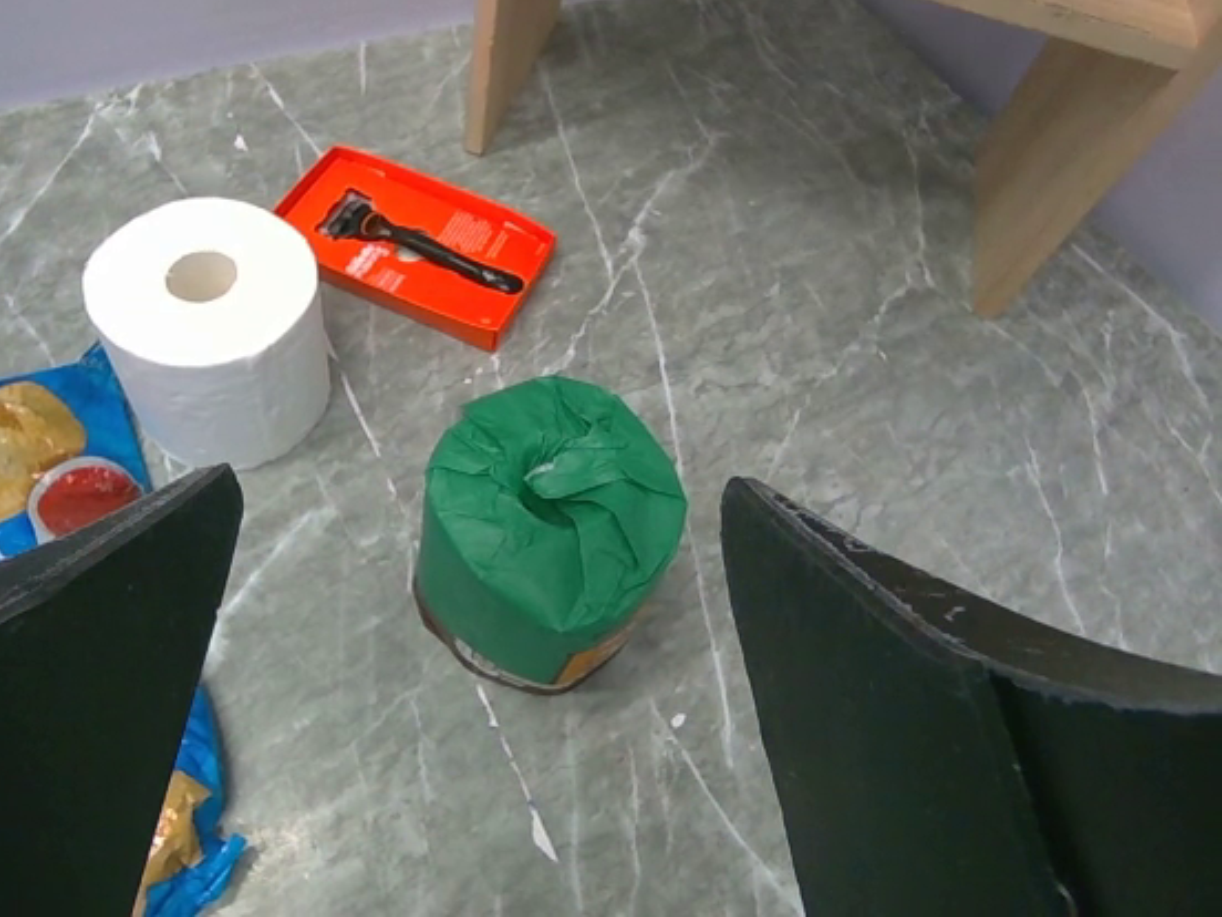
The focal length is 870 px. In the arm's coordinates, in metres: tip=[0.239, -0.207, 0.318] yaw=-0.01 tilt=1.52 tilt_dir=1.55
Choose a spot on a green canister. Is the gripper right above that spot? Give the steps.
Green canister: at (550, 539)
Where the gripper would land: (411, 821)
Offset right in the image ~ 0.045 m
Offset up in the image ~ 0.086 m
Image right, in the arm's axes = (cos(yaw), sin(yaw)) = (cos(-0.01), sin(-0.01)) = (1.000, -0.010)
Image up, in the arm's axes = (-sin(yaw), cos(yaw)) = (0.010, 1.000)
Move = offset right * image right + offset up * image up = 0.045 * (1.000, -0.010) + 0.086 * (0.010, 1.000) = (0.046, 0.086) m
Target = tip + move = (0.239, -0.207) + (0.046, 0.086) = (0.285, -0.121) m
Length of the move = sqrt(0.046**2 + 0.086**2) = 0.098 m
Lined up (within 0.02 m)? 0.098 >= 0.02, so no
